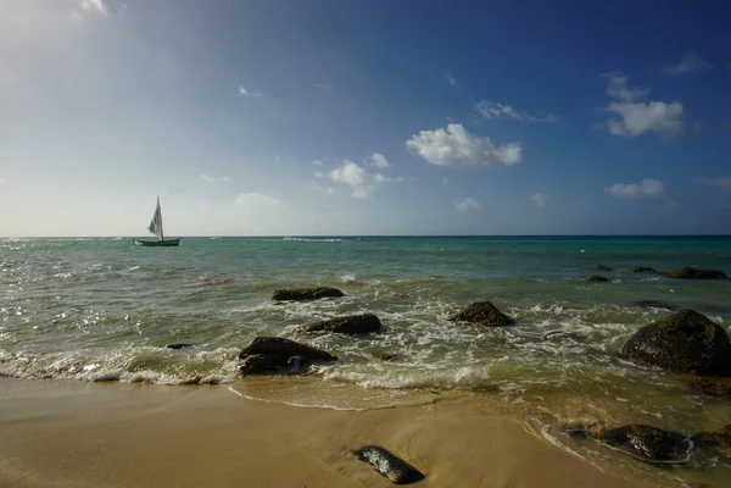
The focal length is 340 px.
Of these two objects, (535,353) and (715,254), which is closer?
(535,353)

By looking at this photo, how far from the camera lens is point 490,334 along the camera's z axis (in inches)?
401

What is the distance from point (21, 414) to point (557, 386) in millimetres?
9220

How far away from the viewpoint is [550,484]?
3.89 meters

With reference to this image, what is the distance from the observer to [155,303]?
14.5 metres

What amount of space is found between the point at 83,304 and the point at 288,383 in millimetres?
12336

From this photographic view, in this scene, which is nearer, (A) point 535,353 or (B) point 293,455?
(B) point 293,455

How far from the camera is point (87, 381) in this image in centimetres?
687

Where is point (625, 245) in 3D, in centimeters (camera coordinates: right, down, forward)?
(5877, 41, 7762)

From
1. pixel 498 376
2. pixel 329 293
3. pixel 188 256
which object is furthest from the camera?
pixel 188 256

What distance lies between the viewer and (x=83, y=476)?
3998mm

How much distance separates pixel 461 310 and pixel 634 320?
232 inches

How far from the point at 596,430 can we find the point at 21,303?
780 inches

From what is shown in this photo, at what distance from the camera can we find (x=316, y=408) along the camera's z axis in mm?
5664

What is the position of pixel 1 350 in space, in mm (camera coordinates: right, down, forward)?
(-9071, 2659, 8570)

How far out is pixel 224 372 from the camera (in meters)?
7.25

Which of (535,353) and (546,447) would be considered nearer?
(546,447)

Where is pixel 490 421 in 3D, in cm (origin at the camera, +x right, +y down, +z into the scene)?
(191, 271, 526)

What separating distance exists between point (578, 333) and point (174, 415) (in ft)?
34.8

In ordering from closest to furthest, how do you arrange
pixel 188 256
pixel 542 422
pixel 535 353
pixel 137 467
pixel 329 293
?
pixel 137 467
pixel 542 422
pixel 535 353
pixel 329 293
pixel 188 256

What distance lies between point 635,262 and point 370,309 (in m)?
35.9

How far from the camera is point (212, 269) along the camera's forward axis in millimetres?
28578

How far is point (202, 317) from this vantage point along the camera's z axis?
39.3ft
